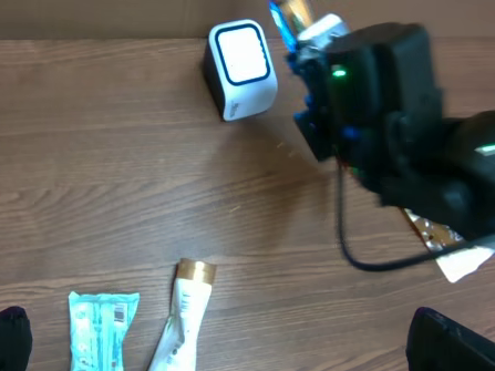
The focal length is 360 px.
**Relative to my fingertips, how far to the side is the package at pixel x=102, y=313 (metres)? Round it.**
It comes to 0.14 metres to the left.

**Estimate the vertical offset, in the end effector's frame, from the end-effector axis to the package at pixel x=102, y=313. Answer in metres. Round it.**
Shift 0.25 metres down.

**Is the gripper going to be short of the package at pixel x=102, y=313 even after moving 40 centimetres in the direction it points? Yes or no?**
No.

